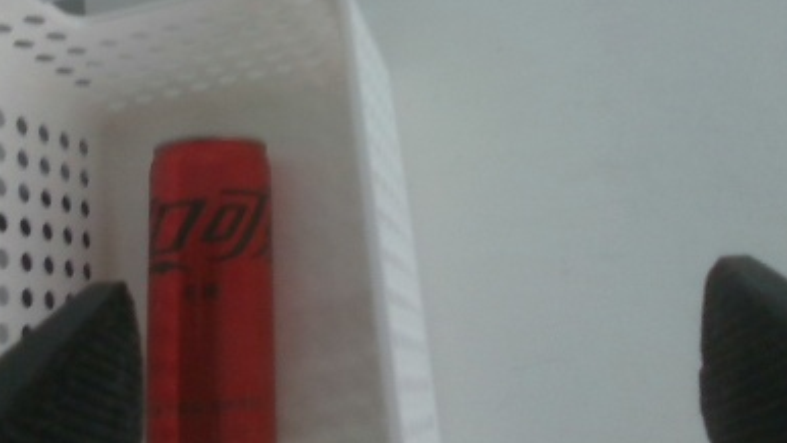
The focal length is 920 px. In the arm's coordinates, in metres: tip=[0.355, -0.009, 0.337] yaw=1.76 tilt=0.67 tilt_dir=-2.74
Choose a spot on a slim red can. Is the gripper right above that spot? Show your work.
Slim red can: pixel (208, 294)
Going straight down, the gripper lands at: (538, 365)
Gap right in the image ≈ -0.134 m
Gap up in the image ≈ 0.032 m
Image right, in the arm's axes = (cos(yaw), sin(yaw)) = (cos(1.76), sin(1.76)) = (-0.188, 0.982)
Image up, in the arm's axes = (-sin(yaw), cos(yaw)) = (-0.982, -0.188)
Move = gap right × image right + gap up × image up = -0.134 × (-0.188, 0.982) + 0.032 × (-0.982, -0.188) = (-0.006, -0.138) m
New position = tip + move = (0.355, -0.009) + (-0.006, -0.138) = (0.349, -0.147) m
Length of the move = √((-0.006)² + (-0.138)²) = 0.138 m
Lined up (within 0.02 m)? 0.138 ≥ 0.02, so no
